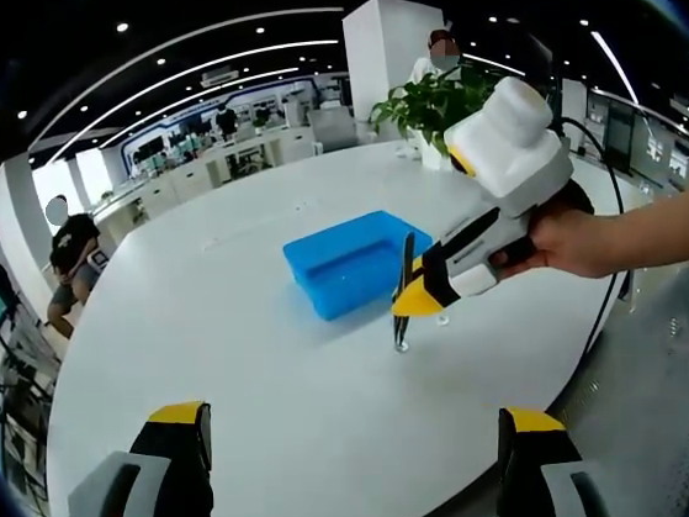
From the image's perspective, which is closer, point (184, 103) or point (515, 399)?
point (515, 399)

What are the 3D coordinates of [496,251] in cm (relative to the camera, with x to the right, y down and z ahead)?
(10.1, -0.7, 15.2)

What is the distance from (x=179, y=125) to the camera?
3.930 meters

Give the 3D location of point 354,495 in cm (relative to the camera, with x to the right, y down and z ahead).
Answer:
(0.5, 18.3, 13.9)

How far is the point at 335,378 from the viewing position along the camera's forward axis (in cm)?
23.8

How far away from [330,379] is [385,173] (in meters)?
0.641

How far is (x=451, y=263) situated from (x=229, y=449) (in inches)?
10.17

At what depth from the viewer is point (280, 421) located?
0.204 meters

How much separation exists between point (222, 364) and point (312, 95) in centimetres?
604.2

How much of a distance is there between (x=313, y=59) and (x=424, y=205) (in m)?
5.884

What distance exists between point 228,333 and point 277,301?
8.2cm

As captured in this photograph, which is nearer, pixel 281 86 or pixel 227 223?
pixel 227 223

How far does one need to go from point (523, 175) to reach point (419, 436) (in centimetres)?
21.0

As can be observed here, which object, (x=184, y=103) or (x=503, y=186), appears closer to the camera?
(x=503, y=186)

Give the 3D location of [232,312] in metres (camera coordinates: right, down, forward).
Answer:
(-0.161, 0.075, 0.340)

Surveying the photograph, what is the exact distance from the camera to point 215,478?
15.3 centimetres

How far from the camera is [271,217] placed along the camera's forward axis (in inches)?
23.16

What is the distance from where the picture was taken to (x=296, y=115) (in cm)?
277.9

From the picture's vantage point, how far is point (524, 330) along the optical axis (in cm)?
23.8

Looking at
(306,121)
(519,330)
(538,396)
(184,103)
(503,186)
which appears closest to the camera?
(503,186)

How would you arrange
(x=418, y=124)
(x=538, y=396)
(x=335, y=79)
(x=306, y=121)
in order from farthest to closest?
(x=335, y=79)
(x=306, y=121)
(x=418, y=124)
(x=538, y=396)

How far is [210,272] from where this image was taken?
0.442 metres

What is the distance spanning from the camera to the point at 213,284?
1.331 ft
